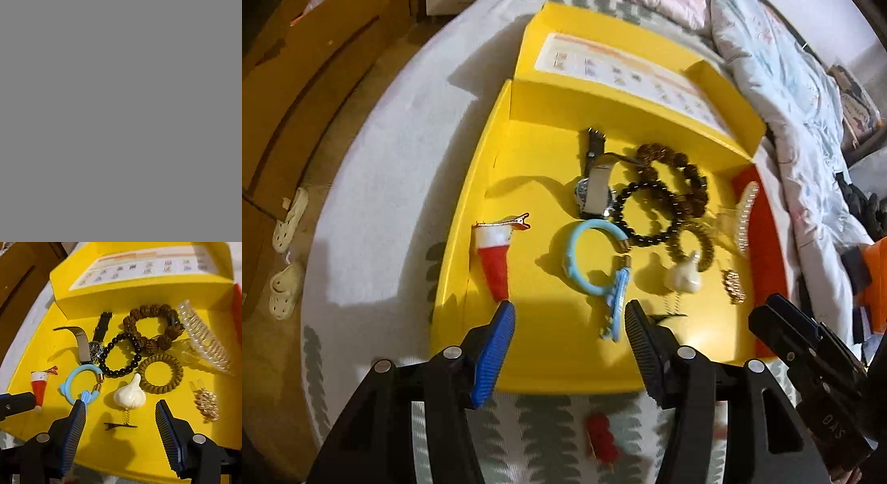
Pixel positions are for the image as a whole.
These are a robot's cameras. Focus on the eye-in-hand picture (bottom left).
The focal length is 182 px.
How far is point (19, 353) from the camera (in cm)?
36.4
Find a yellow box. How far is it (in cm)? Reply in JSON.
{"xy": [28, 373], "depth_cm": 27.7}
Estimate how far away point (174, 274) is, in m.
0.26
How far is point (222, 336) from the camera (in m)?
0.22
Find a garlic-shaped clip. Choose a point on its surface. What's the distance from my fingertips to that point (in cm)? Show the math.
Where the fingertips would meet: at (120, 409), depth ≈ 12.9 cm
Garlic-shaped clip: at (131, 395), depth ≈ 18.9 cm
Forward = object depth − fingertip depth = 18.9 − 12.9 = 6.0 cm
Right of the fingertips ≈ 1.2 cm
Down from the fingertips ≈ 0.1 cm
Straight-line distance = √(forward² + right² + down²) = √(6.0² + 1.2² + 0.1²) = 6.1 cm
